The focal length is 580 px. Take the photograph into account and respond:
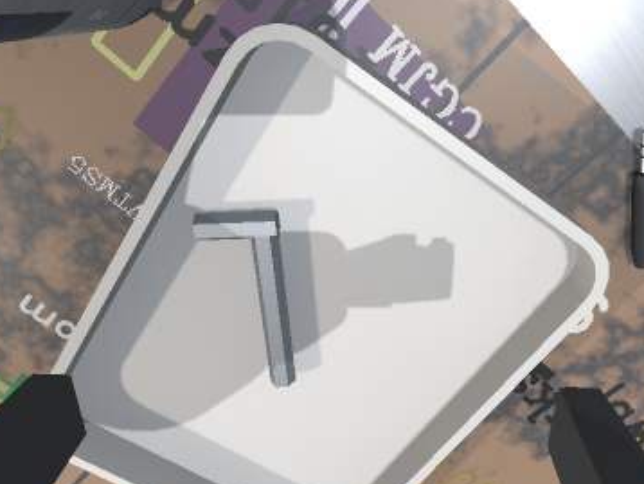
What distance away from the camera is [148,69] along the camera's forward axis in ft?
0.62

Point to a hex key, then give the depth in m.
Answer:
(268, 279), 0.199 m

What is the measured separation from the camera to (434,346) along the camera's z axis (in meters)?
0.21

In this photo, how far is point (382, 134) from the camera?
186 millimetres

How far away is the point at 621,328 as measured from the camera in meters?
0.21

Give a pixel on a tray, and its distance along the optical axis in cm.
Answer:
(366, 299), 20.9 cm

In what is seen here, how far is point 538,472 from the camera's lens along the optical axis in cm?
23.7

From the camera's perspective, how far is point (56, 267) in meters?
0.22

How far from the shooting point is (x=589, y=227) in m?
0.20
